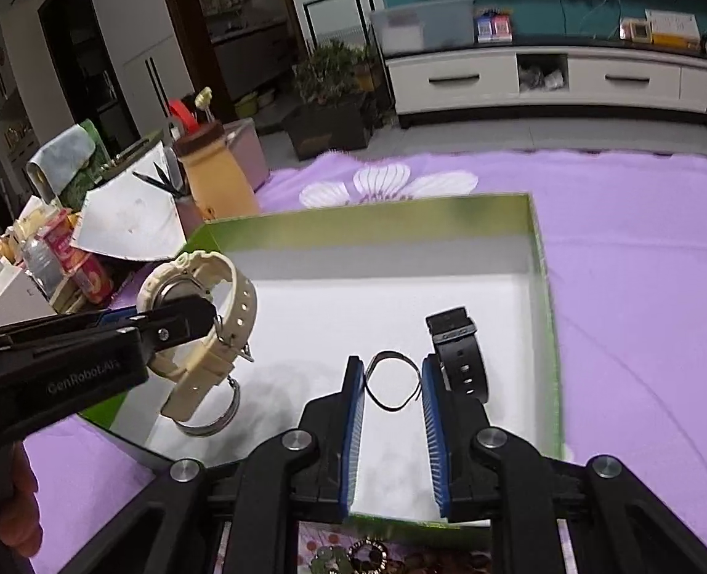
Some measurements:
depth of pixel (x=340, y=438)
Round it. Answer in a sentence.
I'd say 3 inches.
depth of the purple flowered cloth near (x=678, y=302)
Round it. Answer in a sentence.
I'd say 8 inches.
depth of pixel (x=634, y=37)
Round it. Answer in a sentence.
I'd say 46 inches.
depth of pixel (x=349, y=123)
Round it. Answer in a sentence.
I'd say 65 inches.
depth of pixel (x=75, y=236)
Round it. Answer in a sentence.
I'd say 14 inches.
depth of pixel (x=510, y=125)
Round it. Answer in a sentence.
I'd say 61 inches.
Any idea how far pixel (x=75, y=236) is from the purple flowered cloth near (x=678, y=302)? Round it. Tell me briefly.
23 inches or so.
